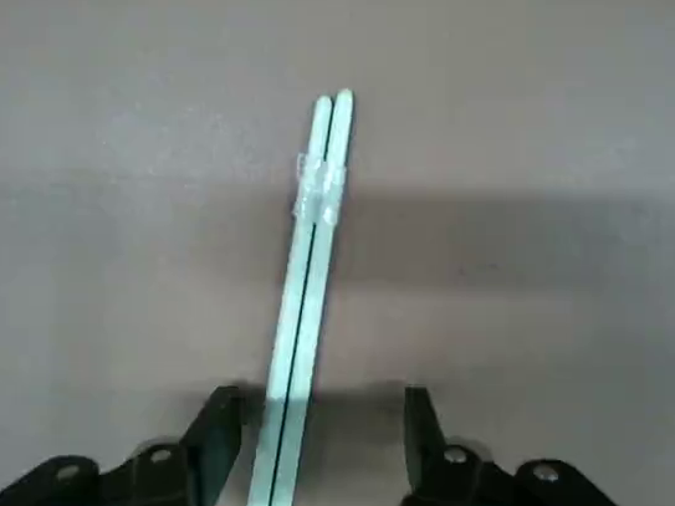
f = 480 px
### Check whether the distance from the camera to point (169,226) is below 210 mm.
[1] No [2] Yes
2

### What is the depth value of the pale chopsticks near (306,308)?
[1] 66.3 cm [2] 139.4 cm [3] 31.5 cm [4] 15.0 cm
4

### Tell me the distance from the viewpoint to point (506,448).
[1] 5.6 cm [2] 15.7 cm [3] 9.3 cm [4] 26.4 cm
2

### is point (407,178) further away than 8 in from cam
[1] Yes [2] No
2

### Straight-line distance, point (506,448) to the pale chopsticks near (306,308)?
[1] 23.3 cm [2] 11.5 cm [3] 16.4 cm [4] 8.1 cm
4

